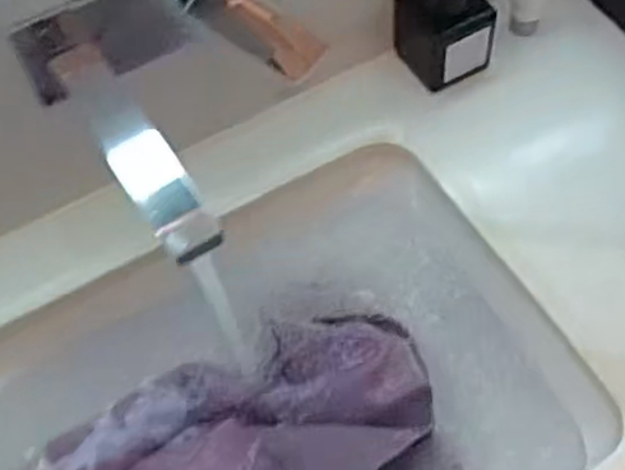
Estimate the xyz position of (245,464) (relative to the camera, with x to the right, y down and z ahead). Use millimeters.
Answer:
(-53, 184, 666)

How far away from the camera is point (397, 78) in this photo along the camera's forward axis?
80.2cm

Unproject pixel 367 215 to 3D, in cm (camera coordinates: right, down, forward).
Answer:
(5.1, -1.6, 76.7)

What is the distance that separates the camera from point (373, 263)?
30.13 inches

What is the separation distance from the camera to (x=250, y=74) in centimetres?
75.3

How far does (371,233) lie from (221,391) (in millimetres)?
195

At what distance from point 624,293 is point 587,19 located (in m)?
0.264

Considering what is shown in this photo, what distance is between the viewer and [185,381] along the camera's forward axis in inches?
28.66

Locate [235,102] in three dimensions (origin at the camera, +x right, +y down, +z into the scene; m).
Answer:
(-0.067, -0.114, 0.757)

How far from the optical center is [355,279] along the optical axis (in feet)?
2.514

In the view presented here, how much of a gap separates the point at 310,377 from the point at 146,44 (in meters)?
0.301

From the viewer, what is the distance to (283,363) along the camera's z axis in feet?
2.384

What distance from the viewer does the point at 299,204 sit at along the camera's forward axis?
0.777m

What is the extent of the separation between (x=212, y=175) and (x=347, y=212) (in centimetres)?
12.5

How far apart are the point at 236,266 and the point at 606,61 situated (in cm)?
38.6

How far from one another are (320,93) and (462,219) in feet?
0.562

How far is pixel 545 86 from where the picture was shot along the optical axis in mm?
792

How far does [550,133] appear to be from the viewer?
77.6cm
